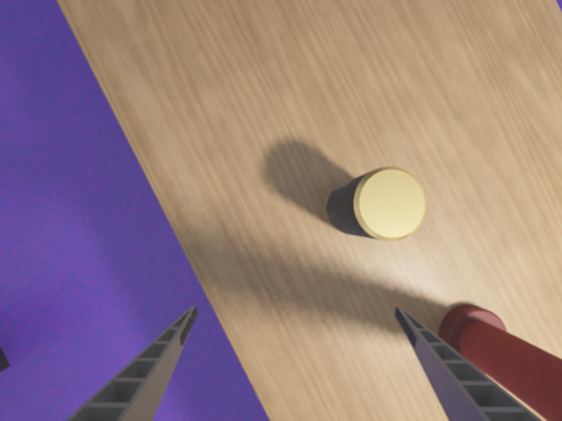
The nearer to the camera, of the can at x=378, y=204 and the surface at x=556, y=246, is the can at x=378, y=204.
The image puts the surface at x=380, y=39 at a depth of 0.373 m.
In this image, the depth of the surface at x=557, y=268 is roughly 0.384 m.
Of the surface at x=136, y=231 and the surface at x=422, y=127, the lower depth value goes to the surface at x=422, y=127.
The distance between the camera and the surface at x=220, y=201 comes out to 0.346 m.
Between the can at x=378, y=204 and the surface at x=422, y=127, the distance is 0.201 m.
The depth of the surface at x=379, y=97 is 0.370 m.
